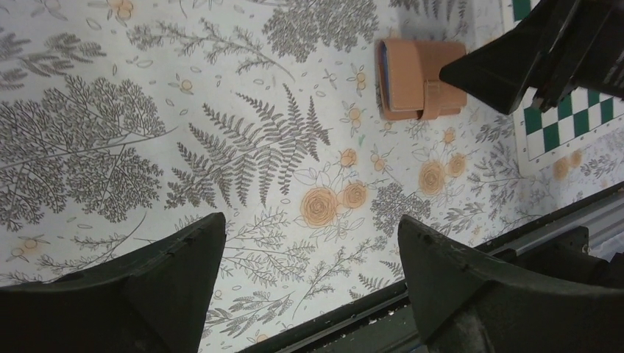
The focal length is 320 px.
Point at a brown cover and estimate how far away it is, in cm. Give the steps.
Location: (425, 98)
Edge pixels: (421, 41), (423, 118)
Apparent size = sqrt((423 - 421)**2 + (118 - 41)**2) = 77 px
Physical size ~ 7.7 cm
Distance = focal length * physical size / apparent size = 320 * 7.7 / 77 = 32.0 cm
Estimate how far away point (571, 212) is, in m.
0.503
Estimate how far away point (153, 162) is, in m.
0.245
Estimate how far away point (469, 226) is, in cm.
40.5
